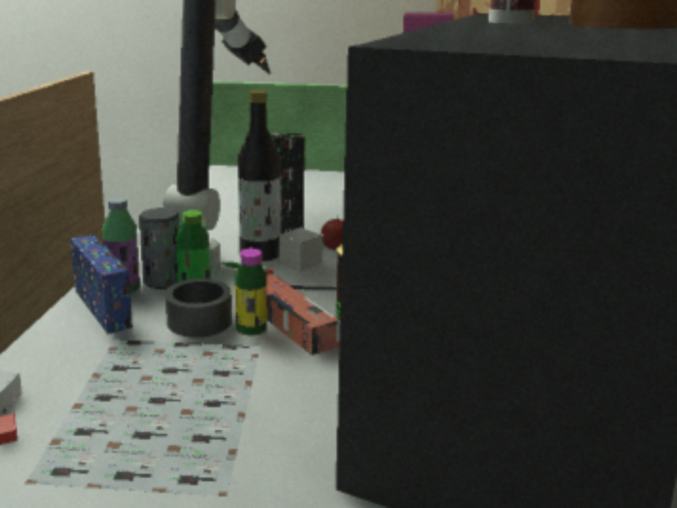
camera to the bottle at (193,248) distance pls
111cm
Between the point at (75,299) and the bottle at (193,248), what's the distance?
21cm
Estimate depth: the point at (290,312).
101cm
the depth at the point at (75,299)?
112cm
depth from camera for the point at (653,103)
51cm
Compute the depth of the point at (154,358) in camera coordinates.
96cm
